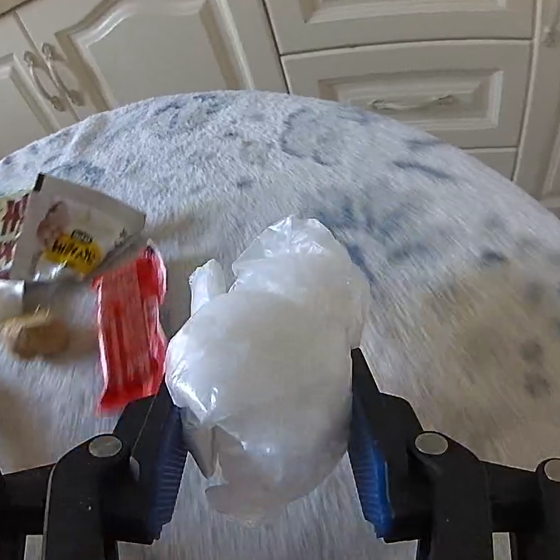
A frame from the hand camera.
Query: Tell me if the white plastic bag @ (x=258, y=370) would slide into a 3 centimetres opening without touching the sides.
Result: nope
Query: What is the distance between the white plastic bag @ (x=258, y=370) and the red packet @ (x=131, y=292), measured point to point?
Result: about 10.0 centimetres
Query: Distance of the red packet from the lens?
Result: about 17.6 centimetres
Query: distance from camera to the white plastic bag @ (x=258, y=370)?
Result: about 9.1 centimetres
